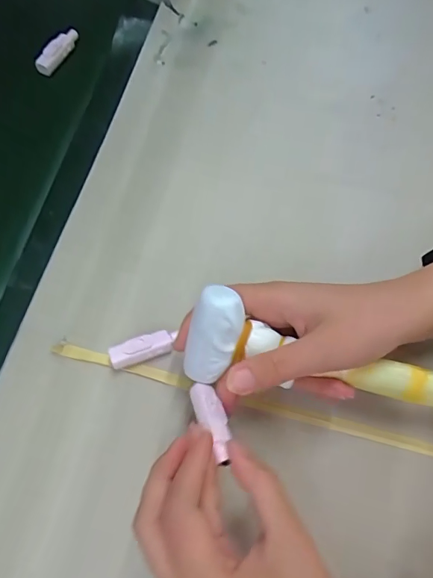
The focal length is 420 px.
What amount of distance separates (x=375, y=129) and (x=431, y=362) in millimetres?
225

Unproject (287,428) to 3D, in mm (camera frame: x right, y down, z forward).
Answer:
(51, 103, 302)

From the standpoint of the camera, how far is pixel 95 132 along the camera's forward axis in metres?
0.404

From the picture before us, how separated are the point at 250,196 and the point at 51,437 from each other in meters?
0.287

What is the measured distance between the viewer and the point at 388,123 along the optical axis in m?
0.417

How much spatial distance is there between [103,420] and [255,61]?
376 millimetres

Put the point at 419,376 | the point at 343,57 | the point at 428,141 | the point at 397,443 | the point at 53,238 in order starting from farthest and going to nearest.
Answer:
the point at 343,57 → the point at 428,141 → the point at 53,238 → the point at 397,443 → the point at 419,376

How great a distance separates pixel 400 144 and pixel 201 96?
0.642 ft

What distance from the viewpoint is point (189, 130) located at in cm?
43.7

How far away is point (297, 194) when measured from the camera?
0.419 metres

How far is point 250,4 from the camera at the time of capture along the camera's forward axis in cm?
48.6

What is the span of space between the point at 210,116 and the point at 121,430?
1.021 ft

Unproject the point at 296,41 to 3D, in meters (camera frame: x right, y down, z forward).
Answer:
(0.079, -0.248, 0.458)

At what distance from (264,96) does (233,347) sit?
11.23 inches

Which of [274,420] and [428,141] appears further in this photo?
[428,141]

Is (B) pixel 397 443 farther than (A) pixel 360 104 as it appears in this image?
No

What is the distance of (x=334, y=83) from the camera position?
44.1cm

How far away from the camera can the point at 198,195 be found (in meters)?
0.443

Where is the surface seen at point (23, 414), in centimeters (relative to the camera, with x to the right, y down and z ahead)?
(-14.7, 9.6, 30.7)

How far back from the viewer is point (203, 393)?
10.42 inches

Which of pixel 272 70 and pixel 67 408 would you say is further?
pixel 272 70

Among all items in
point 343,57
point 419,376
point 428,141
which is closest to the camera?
point 419,376

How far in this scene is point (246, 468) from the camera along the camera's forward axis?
224 millimetres
